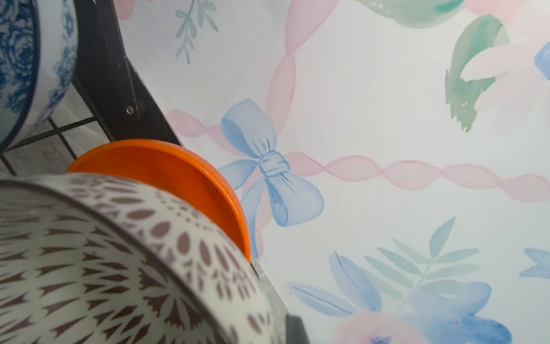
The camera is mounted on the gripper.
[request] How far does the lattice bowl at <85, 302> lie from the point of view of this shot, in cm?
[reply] Approximately 12.4 cm.
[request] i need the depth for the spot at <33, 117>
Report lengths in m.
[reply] It's roughly 0.115 m from the lens.
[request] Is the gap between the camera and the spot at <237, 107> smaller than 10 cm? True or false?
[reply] false
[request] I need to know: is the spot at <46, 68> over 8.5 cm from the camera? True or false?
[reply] true
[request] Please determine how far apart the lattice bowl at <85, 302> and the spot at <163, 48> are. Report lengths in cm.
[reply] Around 24.7 cm.
